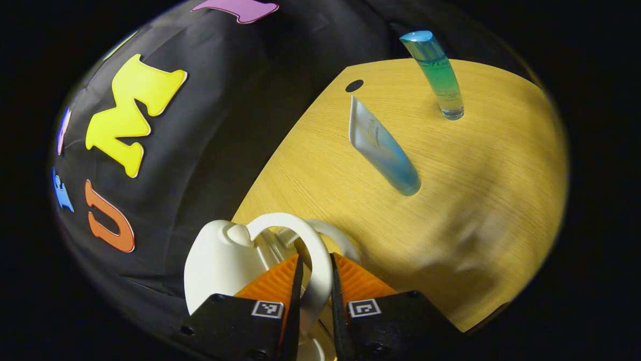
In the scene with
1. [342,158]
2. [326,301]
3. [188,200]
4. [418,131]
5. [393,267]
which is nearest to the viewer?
[326,301]

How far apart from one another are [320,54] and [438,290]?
1.919 feet

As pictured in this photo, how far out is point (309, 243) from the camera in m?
0.117

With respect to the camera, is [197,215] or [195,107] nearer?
[195,107]

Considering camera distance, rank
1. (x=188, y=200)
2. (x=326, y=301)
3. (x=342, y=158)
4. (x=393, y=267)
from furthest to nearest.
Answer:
(x=188, y=200) > (x=342, y=158) > (x=393, y=267) > (x=326, y=301)

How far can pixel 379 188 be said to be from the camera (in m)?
0.192

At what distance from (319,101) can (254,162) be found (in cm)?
25.0

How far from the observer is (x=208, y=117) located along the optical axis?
307 mm

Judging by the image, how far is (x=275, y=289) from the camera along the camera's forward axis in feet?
0.264

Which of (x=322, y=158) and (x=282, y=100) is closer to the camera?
(x=322, y=158)

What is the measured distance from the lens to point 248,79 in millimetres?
312

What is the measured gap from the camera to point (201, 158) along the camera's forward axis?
0.339 metres

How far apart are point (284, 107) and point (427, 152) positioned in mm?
357

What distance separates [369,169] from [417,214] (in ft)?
0.300

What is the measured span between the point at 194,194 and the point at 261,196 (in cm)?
19.7

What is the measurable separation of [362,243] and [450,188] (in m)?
0.114

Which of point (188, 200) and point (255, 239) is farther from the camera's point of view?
point (188, 200)

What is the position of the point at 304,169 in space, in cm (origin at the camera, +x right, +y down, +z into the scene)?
(-2.9, -2.3, 31.1)

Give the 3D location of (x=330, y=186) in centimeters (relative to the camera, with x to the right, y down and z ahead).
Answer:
(1.4, 1.0, 24.7)

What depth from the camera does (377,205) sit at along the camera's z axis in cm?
18.3

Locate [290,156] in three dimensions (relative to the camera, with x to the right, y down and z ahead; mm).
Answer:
(-67, -59, 370)

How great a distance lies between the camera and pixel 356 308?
0.058 meters

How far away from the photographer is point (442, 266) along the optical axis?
0.345 ft
